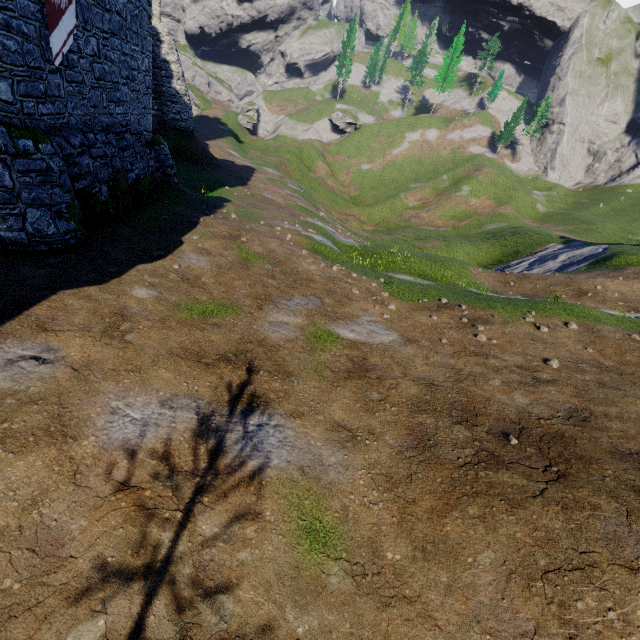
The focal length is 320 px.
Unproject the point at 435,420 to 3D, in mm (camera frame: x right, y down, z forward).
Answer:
(2443, 2126, 6770)

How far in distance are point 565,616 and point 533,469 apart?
6.44 ft

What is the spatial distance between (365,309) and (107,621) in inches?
364

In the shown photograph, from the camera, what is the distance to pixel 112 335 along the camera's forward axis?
22.2ft

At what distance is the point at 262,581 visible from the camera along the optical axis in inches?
166

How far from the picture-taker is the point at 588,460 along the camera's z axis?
18.2 ft

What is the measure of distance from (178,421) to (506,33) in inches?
4449

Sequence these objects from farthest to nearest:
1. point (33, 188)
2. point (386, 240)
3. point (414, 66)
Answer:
1. point (414, 66)
2. point (386, 240)
3. point (33, 188)

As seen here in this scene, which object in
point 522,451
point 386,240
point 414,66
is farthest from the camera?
point 414,66

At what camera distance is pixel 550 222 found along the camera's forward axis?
51500mm

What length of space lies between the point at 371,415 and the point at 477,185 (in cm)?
6390

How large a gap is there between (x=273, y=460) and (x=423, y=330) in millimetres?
6730

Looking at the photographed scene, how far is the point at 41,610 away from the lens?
3.48m

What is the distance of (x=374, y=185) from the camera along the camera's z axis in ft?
208

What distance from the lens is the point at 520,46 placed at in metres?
78.8

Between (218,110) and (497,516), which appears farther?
(218,110)

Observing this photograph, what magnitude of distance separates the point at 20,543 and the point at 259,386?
4.00 meters

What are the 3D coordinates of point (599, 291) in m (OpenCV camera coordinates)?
(15.30, -1.56, 17.52)

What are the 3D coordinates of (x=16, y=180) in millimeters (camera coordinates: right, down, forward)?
(-7617, -3501, 8031)

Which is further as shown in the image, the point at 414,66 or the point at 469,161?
the point at 414,66

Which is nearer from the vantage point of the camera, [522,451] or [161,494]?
[161,494]

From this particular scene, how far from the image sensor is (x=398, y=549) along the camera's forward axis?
4.78m

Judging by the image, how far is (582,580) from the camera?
13.6 feet
